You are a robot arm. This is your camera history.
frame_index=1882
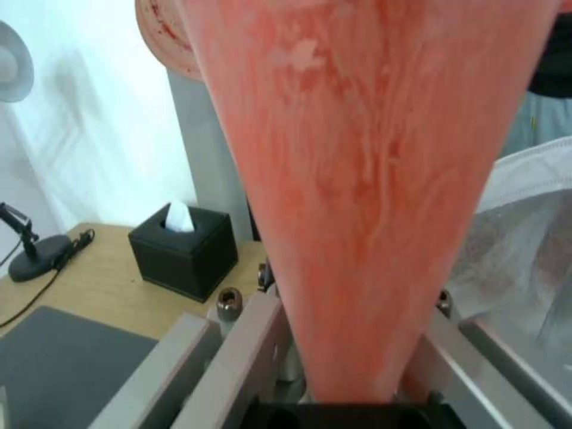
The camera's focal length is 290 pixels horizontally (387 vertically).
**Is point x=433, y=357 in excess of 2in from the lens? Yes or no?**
yes

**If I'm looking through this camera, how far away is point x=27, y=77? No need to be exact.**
The distance between the lens and point x=27, y=77 is 26in.

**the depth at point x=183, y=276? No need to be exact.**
The distance between the lens and point x=183, y=276 is 23in.

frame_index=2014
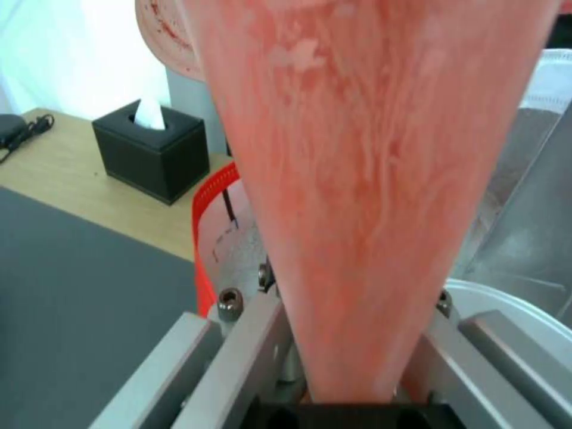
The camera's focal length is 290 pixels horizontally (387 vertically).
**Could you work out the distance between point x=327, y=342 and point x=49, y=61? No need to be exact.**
Point x=327, y=342 and point x=49, y=61 sit about 42in from each other.

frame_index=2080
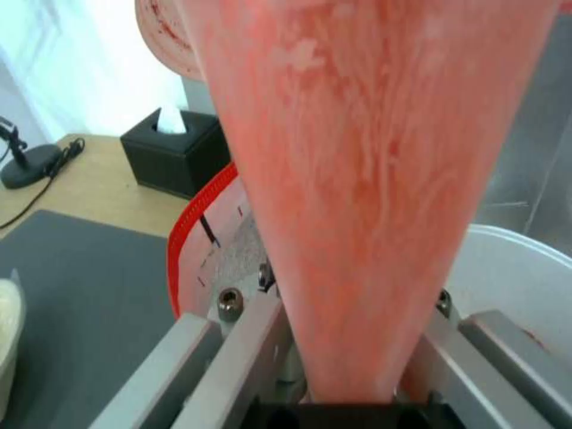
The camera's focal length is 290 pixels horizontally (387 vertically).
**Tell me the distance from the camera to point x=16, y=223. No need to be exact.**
Measured from the camera, point x=16, y=223 is 26in away.

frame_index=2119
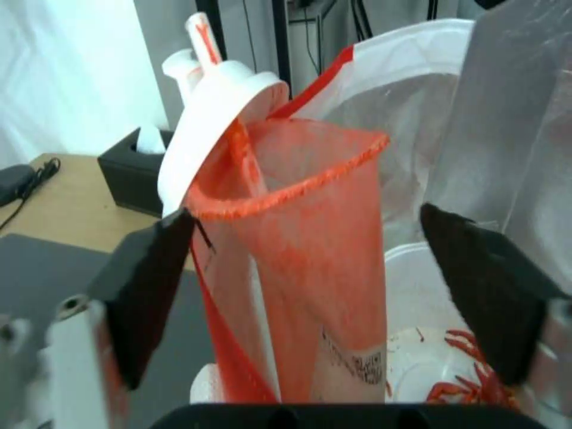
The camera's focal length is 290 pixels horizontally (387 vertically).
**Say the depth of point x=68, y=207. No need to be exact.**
The z-distance from the camera to point x=68, y=207 is 27in.

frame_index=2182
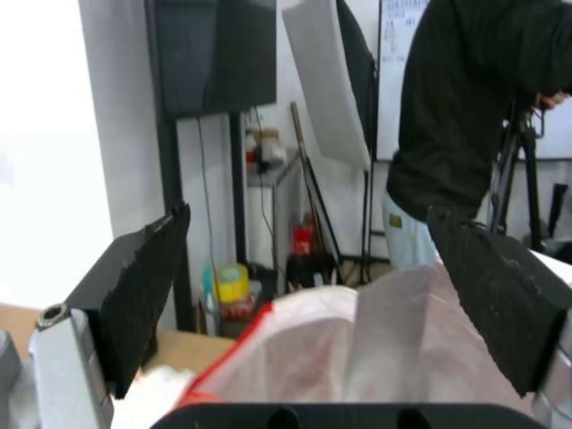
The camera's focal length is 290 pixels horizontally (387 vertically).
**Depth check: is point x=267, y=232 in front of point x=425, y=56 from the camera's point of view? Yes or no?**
no

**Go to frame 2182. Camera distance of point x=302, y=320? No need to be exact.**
Point x=302, y=320 appears at a camera distance of 12in.

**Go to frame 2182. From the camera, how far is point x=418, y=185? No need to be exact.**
Looking through the camera, point x=418, y=185 is about 36in away.

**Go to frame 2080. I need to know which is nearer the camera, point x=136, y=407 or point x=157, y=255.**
From the camera's viewpoint, the closer of point x=136, y=407 and point x=157, y=255 is point x=136, y=407.

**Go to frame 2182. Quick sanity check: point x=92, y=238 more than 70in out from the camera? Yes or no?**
no

